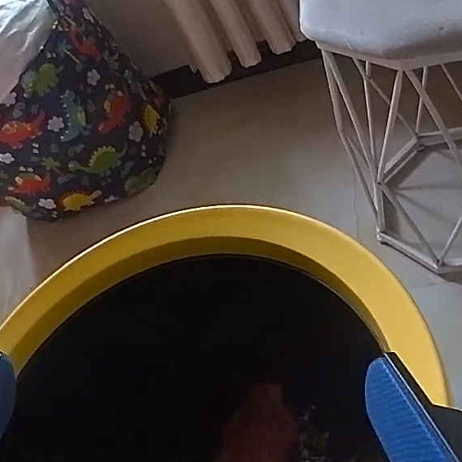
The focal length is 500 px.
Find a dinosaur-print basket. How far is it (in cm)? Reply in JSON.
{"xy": [78, 138], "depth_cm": 110.3}
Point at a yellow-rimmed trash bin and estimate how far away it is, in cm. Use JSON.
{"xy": [187, 308], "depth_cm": 31.0}
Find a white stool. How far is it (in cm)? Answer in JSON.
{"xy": [408, 6], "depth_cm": 48.2}
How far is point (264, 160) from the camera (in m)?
1.118
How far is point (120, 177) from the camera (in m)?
1.204
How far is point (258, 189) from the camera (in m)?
1.070
